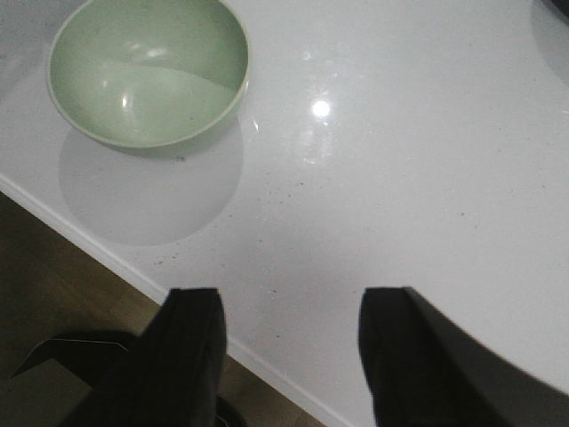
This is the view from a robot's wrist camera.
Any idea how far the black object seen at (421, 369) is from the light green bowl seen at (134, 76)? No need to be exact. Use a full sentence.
Taking depth into account, the black object seen at (421, 369) and the light green bowl seen at (134, 76) are 330 millimetres apart.
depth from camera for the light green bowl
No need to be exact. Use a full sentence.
The camera sees the light green bowl at a depth of 350 millimetres.
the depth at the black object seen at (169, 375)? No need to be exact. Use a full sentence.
The camera sees the black object seen at (169, 375) at a depth of 81 millimetres.
